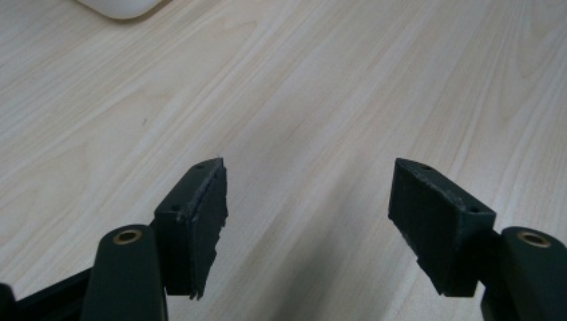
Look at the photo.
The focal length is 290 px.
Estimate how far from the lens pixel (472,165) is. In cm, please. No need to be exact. About 15cm.
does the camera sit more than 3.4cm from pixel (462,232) Yes.
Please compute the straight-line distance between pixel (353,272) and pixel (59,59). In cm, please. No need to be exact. About 22cm.
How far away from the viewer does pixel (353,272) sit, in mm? About 130mm.
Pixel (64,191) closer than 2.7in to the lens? No.
